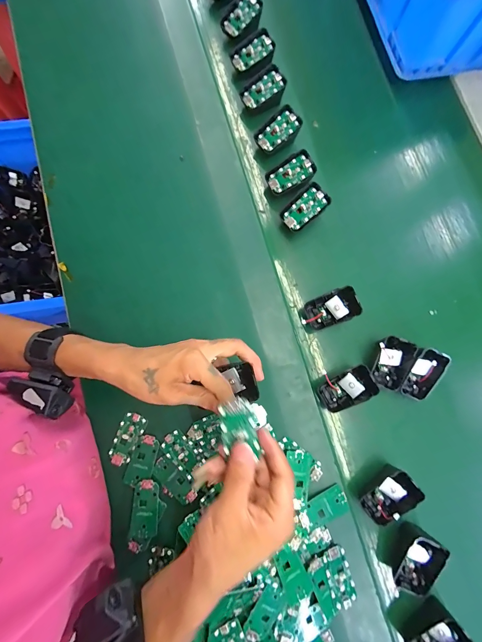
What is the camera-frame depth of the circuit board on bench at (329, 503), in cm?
35.5
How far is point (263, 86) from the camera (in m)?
0.440
